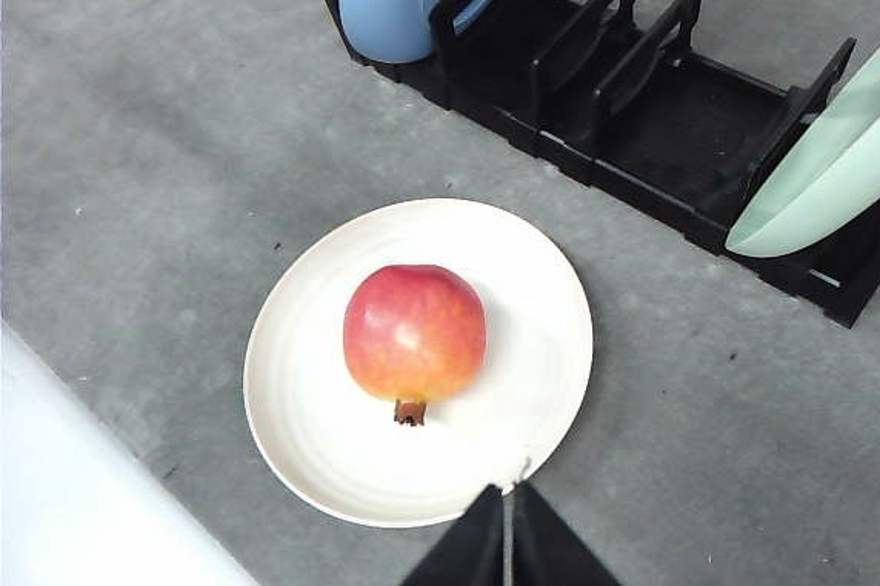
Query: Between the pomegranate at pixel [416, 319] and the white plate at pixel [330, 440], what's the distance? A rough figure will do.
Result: 9 cm
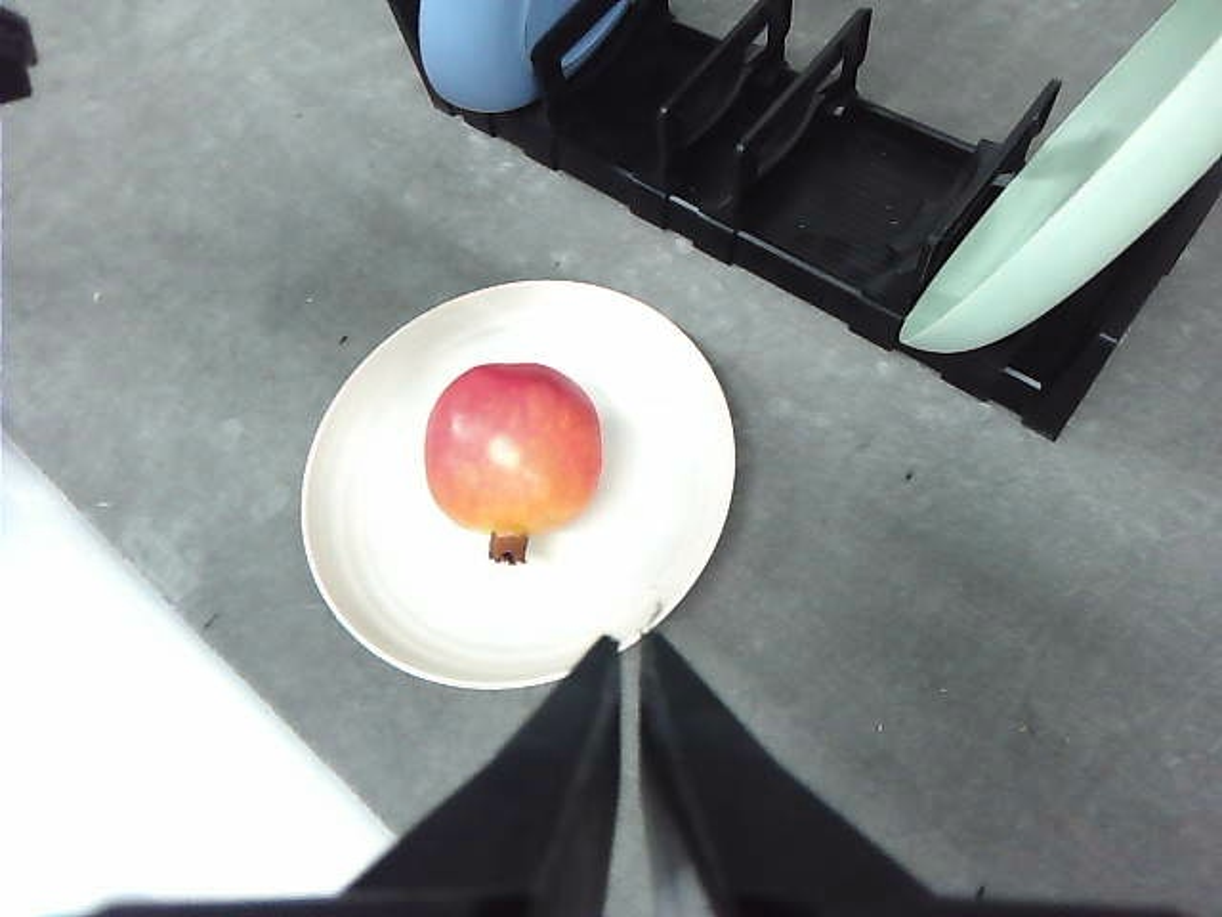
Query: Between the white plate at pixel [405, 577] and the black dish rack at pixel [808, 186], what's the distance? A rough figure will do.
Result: 29 cm
